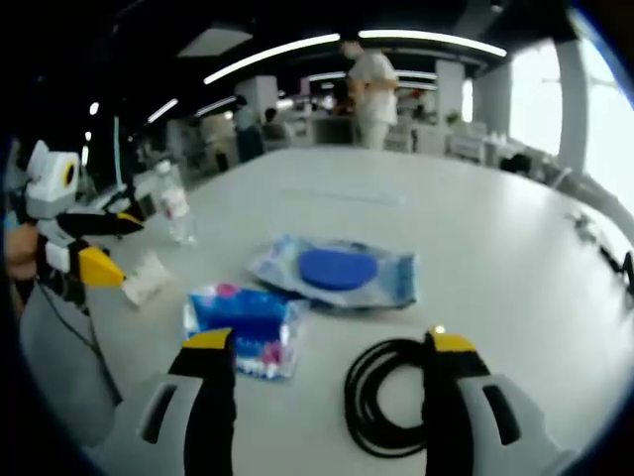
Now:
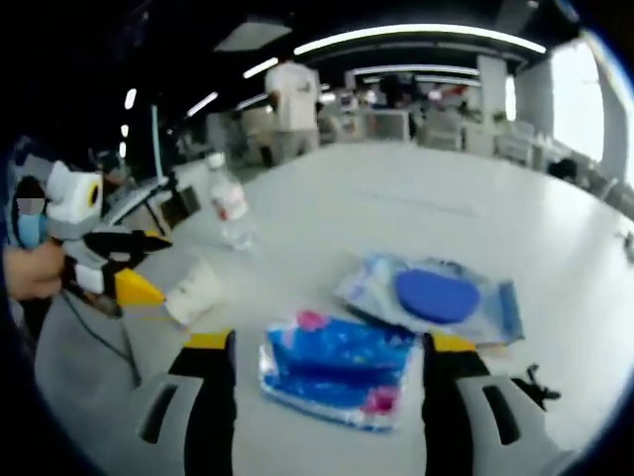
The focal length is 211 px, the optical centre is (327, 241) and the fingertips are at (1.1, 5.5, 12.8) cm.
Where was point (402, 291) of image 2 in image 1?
[303, 265]
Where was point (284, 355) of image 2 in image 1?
[203, 314]
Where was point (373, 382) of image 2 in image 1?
[269, 337]
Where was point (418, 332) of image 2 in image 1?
[310, 297]
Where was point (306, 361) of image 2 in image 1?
[217, 317]
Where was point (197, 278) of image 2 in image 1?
[147, 263]
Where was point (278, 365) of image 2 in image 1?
[199, 323]
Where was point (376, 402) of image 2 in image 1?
[271, 353]
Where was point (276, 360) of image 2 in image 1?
[198, 319]
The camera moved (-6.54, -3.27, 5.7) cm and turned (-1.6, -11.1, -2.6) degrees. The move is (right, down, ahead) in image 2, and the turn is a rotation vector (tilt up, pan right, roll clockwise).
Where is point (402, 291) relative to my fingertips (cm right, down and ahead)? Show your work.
Same point in image 1: (303, 265)
Lens distortion: too large to triangulate
Depth by eye ≈ 22.7 cm
Right of the camera ≈ 8.7 cm
Down from the camera ≈ 5.7 cm
From the fingertips = (right, down, depth) - fingertips = (8.7, 5.7, 22.7) - (1.1, 5.5, 12.8) = (7.6, 0.2, 9.9) cm
Is that point where the fingertips would close? no
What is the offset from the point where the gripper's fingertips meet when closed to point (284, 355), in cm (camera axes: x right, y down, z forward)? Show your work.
Same point in image 1: (203, 314)
Lens distortion: large, but it has little effect on this depth
With the camera's turn undone = (203, 314) rotated by (1.6, 11.1, 2.6) degrees = (251, 297)
Disparity in y = 297 - 355 = -58 px
Pixels from centre = 297 - 241 = 56 px
Depth = (focal length × move down - pixels from centre × move ahead) / disparity = (211 × (-3.27) - 56 × 5.7) / (-58) = (-689.97 - 319.2) / (-58) = -1009.17 / (-58) = 17.4 cm
Right of the camera ≈ -4.0 cm
Down from the camera ≈ 10.7 cm
From the fingertips = (right, down, depth) - fingertips = (-4.0, 10.7, 17.4) - (1.1, 5.5, 12.8) = (-5.1, 5.2, 4.6) cm
Is that point where the fingertips would close? no
